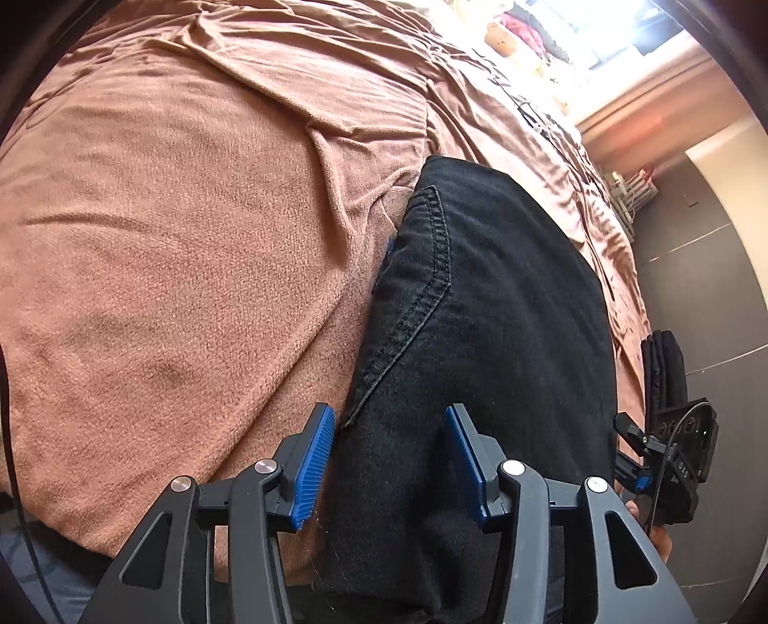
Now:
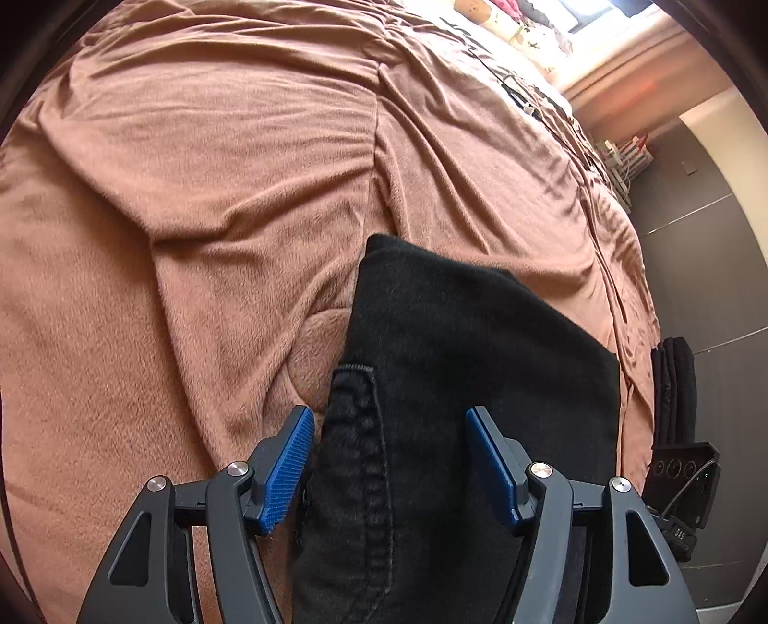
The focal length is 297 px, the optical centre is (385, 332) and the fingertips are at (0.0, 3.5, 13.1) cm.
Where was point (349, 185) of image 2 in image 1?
[413, 140]
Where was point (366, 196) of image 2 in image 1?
[422, 146]
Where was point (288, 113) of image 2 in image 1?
[374, 95]
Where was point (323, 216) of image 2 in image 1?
[401, 147]
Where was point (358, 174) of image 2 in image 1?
[418, 136]
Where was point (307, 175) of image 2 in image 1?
[390, 127]
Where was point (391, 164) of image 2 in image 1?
[438, 135]
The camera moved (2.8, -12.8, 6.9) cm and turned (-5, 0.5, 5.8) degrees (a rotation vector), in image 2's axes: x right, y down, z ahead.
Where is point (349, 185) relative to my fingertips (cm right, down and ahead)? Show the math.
Match in image 1: (413, 140)
Lens distortion: too large to triangulate
Depth by eye ≈ 17.1 cm
Right of the camera ≈ -2.3 cm
Down from the camera ≈ -9.4 cm
Offset = (right, down, depth) - fingertips = (-2.3, -9.4, 17.1) - (0.0, 3.5, 13.1) = (-2.3, -12.9, 4.0) cm
Between the fingers? no
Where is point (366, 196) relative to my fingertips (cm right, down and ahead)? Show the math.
Match in image 1: (422, 146)
Lens distortion: too large to triangulate
Depth by eye ≈ 17.6 cm
Right of the camera ≈ -1.3 cm
Down from the camera ≈ -8.8 cm
Offset = (right, down, depth) - fingertips = (-1.3, -8.8, 17.6) - (0.0, 3.5, 13.1) = (-1.3, -12.3, 4.5) cm
Between the fingers? no
